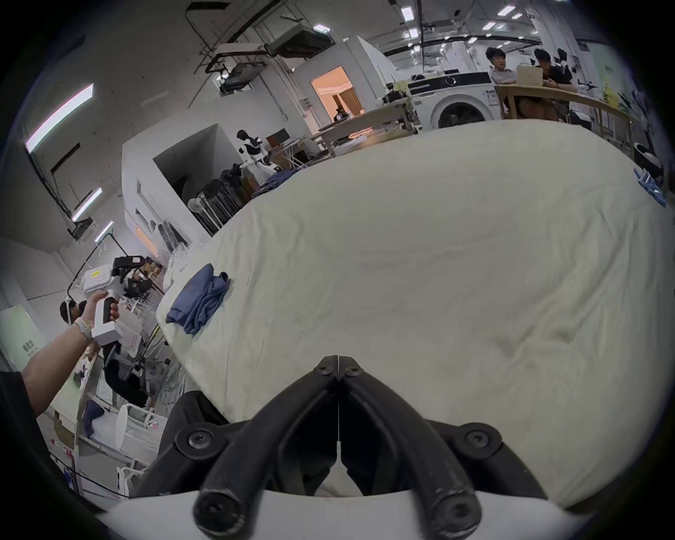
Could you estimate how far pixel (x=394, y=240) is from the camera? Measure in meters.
0.282 m.
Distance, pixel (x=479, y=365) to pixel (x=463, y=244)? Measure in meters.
0.150 m.
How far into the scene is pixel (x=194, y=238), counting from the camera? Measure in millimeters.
3361 mm.
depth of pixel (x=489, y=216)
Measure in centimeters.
22.7 cm.
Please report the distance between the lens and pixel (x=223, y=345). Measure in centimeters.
28.7 cm.
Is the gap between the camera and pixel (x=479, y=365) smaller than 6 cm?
No.
